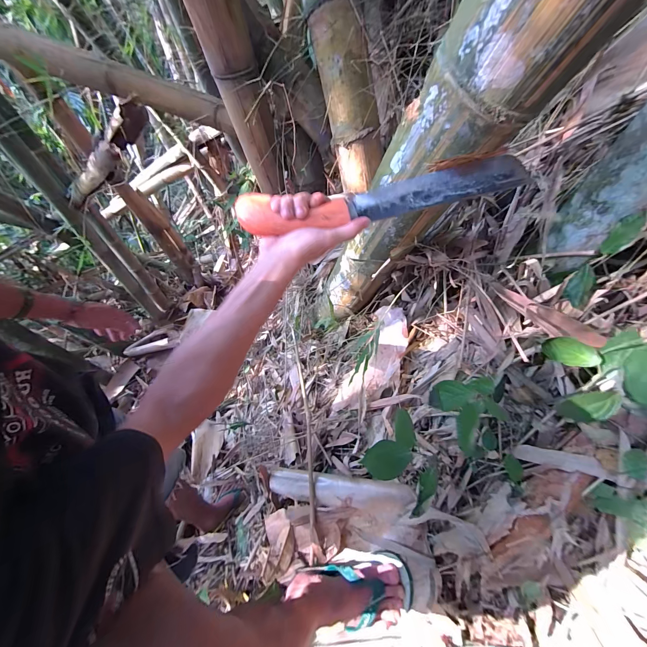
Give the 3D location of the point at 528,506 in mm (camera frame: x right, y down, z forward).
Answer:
(334, 298, 454)

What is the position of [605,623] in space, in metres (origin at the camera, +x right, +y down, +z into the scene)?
(0.404, 0.431, 0.400)

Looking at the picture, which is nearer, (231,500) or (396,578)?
(396,578)

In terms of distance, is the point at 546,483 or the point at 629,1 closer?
the point at 629,1

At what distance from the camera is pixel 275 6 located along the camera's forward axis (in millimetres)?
1282

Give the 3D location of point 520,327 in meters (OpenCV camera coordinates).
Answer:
(0.386, 0.008, 0.547)

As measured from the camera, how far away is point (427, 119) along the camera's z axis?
0.348 metres

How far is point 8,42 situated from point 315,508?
187.6 cm

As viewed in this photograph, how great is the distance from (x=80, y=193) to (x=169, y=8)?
1040 millimetres

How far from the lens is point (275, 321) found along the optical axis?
65.64 inches

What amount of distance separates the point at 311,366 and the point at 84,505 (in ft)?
2.783

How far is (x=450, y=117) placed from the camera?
0.327 metres

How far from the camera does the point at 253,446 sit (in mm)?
997

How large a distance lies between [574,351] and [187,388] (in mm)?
535

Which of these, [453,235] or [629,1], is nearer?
[629,1]

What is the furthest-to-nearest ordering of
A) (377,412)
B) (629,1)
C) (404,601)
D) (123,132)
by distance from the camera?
(123,132)
(377,412)
(404,601)
(629,1)

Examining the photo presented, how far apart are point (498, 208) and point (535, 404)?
16.67 inches

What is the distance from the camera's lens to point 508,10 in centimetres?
24.5

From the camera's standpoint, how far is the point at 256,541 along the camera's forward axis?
2.344ft

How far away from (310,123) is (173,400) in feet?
3.373

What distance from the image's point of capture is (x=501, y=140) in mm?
341

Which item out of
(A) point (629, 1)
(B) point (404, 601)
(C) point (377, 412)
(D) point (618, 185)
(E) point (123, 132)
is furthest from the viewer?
(E) point (123, 132)

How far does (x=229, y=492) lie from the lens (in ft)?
3.823
